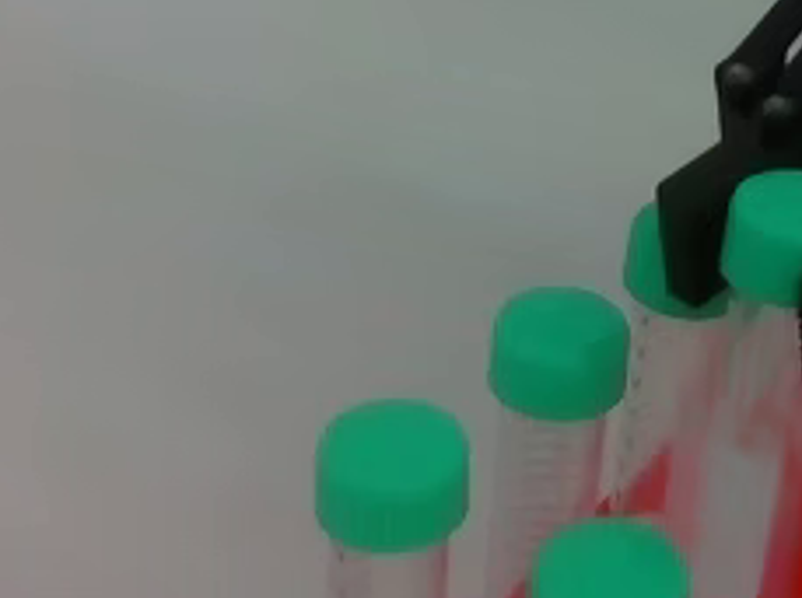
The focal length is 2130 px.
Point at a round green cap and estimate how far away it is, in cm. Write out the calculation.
Pixel: (393, 459)
Edge pixels: (316, 475), (467, 475)
Span in the image = 467 - 316 = 151 px
Physical span: about 2.0 cm
Depth = focal length * physical span / span in the image = 2130 * 2.0 / 151 = 28.2 cm
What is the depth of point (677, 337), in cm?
34.3
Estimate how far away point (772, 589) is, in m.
0.321
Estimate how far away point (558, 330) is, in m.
0.320
